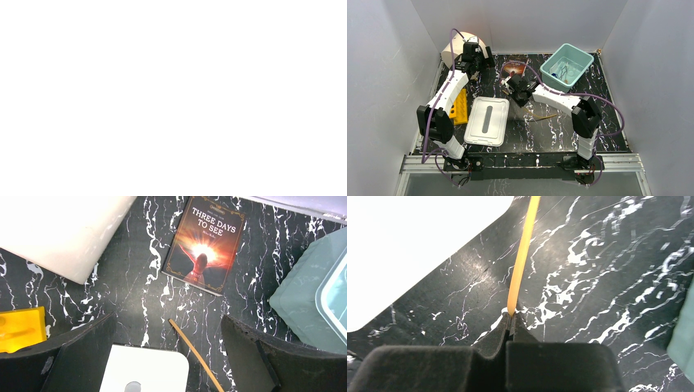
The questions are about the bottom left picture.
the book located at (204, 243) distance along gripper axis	26.2 cm
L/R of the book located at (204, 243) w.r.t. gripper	right
